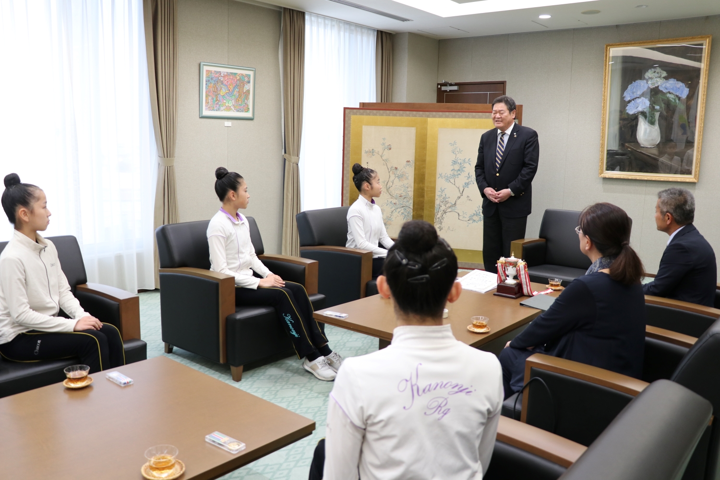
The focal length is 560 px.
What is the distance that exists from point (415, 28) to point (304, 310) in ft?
15.3

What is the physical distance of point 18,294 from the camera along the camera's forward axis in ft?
8.40

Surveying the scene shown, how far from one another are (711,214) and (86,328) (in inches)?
241

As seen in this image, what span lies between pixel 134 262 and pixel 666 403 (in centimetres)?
474

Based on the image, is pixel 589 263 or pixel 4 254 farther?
pixel 589 263

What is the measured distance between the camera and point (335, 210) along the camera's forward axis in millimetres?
4695

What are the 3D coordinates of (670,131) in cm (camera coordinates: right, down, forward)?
(337, -118, 610)

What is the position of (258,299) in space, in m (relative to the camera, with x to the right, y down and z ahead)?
(-0.64, 0.37, 3.50)

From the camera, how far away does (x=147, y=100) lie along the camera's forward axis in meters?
5.06

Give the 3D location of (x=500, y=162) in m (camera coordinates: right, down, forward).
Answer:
(1.23, -0.67, 4.90)

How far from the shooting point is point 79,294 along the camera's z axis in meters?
3.11

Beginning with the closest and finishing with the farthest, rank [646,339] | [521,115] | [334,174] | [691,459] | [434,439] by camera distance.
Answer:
1. [434,439]
2. [691,459]
3. [646,339]
4. [521,115]
5. [334,174]

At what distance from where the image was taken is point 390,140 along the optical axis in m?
6.12

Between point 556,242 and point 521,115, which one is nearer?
point 556,242

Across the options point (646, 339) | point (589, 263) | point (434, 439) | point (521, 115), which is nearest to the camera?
point (434, 439)

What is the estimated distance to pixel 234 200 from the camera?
3562mm

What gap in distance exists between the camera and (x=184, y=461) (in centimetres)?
157

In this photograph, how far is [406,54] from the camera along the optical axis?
7.31 m

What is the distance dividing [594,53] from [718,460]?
223 inches

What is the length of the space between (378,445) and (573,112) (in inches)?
255

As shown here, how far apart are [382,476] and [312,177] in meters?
5.72

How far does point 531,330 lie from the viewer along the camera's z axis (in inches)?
89.0

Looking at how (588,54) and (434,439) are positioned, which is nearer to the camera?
(434,439)
